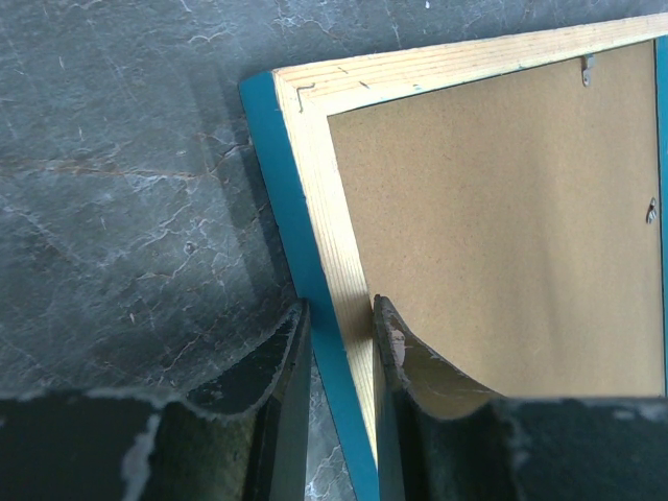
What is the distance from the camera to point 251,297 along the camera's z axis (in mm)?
141

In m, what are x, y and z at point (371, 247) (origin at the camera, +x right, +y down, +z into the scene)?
(0.013, -0.001, 0.157)

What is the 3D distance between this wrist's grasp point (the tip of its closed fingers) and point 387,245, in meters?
0.03

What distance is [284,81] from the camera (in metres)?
0.12

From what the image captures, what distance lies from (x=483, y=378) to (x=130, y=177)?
0.561ft

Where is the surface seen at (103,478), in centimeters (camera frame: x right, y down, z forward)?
(-1.6, 1.6, 3.1)

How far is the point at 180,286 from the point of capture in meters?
0.13

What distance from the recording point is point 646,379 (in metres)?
0.36

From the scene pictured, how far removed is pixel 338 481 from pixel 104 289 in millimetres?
112

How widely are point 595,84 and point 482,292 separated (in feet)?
0.50

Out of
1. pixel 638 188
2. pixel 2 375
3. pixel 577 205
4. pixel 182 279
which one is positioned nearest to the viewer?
pixel 2 375

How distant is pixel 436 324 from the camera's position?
183 millimetres

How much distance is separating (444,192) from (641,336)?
0.887 feet

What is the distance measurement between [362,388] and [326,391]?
1.5 centimetres

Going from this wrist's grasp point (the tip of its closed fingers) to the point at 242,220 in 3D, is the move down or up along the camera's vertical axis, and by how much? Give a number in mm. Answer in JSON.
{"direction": "up", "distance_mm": 28}

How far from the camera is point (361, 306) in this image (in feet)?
0.48

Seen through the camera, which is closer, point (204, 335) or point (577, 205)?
point (204, 335)

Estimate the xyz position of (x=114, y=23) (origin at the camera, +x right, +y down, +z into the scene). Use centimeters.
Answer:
(-5.4, -5.6, 11.2)

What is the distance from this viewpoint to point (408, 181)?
0.17 m

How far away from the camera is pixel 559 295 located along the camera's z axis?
250 millimetres

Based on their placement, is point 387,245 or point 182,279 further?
point 387,245

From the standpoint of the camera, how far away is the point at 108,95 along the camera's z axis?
113mm

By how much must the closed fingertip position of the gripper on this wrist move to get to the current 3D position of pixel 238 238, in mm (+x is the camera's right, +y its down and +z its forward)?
(-31, -23, -12)

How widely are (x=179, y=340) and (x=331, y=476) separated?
82 millimetres

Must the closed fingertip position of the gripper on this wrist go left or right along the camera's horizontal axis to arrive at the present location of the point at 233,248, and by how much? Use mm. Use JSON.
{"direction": "left", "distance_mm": 33}

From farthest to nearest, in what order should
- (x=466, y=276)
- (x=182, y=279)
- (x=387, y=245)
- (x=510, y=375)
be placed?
(x=510, y=375) → (x=466, y=276) → (x=387, y=245) → (x=182, y=279)

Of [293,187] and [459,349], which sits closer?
[293,187]
